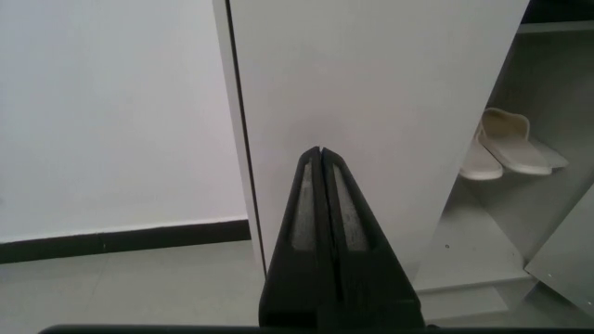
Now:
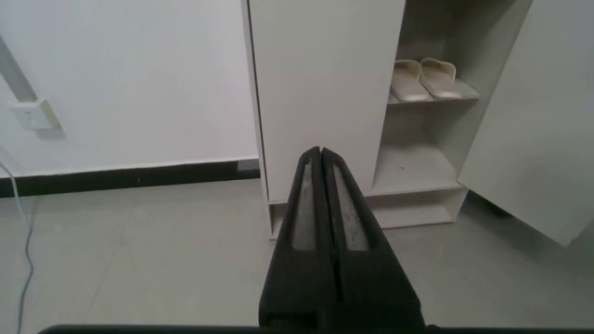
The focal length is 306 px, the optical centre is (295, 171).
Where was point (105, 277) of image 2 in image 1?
out of view
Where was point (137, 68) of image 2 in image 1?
[89, 116]
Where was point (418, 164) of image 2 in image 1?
[466, 240]
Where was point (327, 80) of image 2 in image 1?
[361, 170]
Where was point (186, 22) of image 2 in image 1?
[151, 57]
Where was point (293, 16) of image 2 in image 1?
[310, 79]
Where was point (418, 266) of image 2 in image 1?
out of view
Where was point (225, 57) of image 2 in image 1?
[209, 100]
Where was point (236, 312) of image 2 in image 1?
out of view
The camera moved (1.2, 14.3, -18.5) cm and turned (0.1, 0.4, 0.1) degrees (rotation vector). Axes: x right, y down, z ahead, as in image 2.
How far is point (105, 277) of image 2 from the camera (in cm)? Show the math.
Match in image 1: out of view, so can't triangulate
Depth by eye ≈ 67.1 cm
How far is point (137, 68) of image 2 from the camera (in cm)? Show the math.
Match in image 1: (89, 116)
Lens distortion: small
Without the rotation = (89, 116) rotated by (-0.1, -0.4, -0.1) degrees = (86, 117)
Shift in x = 86 - 137 = -51 px
Pixels from centre = 86 - 295 = -209 px
Depth = (focal length * move right - pixels from centre * move ahead) / shift = (306 * 1.2 - (-209) * (-18.5)) / (-51) = (367.2 - 3866.5) / (-51) = -3499.3 / (-51) = 68.6 cm
